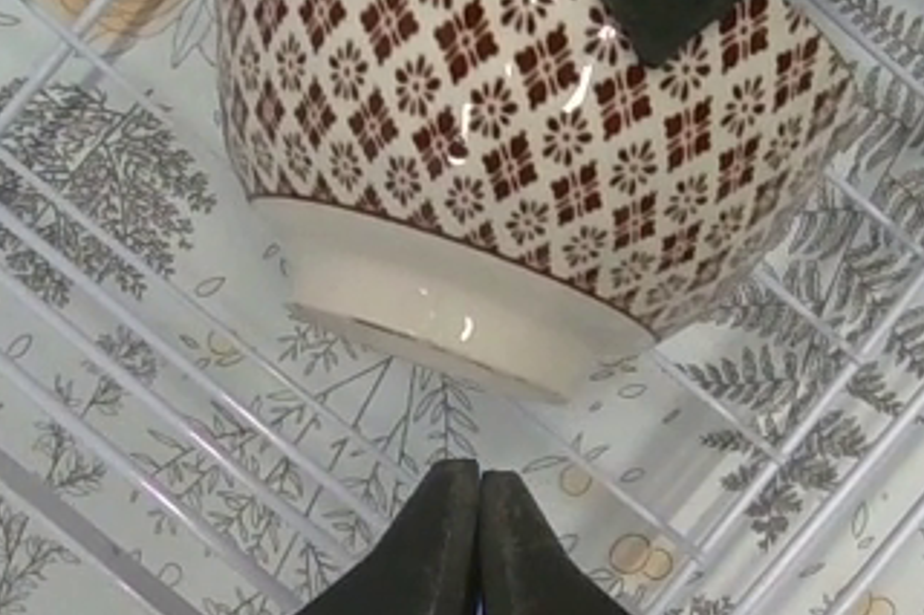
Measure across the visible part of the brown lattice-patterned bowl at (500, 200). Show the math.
Actual size ≈ 9.5 cm
Edge pixels: (221, 26), (784, 227)
Size in the image = √((784 − 221)² + (227 − 26)²) = 598 px
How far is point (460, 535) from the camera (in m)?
0.115
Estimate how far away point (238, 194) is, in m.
0.288
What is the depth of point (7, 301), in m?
0.288
